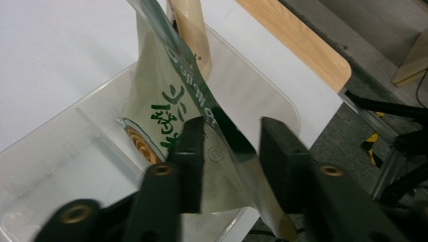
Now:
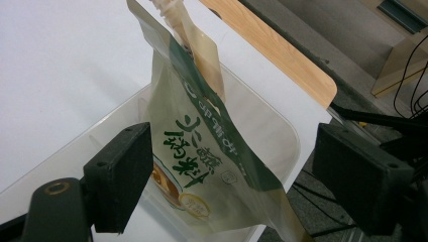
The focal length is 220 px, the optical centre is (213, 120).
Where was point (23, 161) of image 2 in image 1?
[17, 134]
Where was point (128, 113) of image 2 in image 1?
[121, 87]
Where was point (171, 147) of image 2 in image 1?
[158, 122]
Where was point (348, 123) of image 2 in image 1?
[364, 113]
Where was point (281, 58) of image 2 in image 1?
[291, 38]
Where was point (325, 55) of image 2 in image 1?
[344, 41]
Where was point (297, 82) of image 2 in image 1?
[307, 63]
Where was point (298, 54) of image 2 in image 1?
[310, 34]
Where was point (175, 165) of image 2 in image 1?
[162, 141]
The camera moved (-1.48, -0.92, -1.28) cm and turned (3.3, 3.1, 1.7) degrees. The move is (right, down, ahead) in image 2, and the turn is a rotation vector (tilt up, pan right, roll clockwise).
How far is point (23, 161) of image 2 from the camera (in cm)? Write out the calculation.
Same point in image 1: (17, 134)
Lens distortion: small
Without the rotation = (17, 134) rotated by (-3.3, -3.1, -1.7) degrees = (-6, 154)
Shift in x = -6 − 23 = -29 px
Pixels from centre = -6 − 213 = -219 px
Depth = (focal length × move right − pixels from centre × move ahead) / shift = (220 × (-1.48) − (-219) × (-1.28)) / (-29) = (-325.6 − 280.32) / (-29) = -605.92 / (-29) = 20.9 cm
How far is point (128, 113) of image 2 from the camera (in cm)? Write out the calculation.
Same point in image 1: (121, 87)
Lens distortion: small
Without the rotation = (121, 87) rotated by (-3.3, -3.1, -1.7) degrees = (107, 102)
Shift in x = 107 − 128 = -21 px
Pixels from centre = 107 − 213 = -106 px
Depth = (focal length × move right − pixels from centre × move ahead) / shift = (220 × (-1.48) − (-106) × (-1.28)) / (-21) = (-325.6 − 135.68) / (-21) = -461.28 / (-21) = 22.0 cm
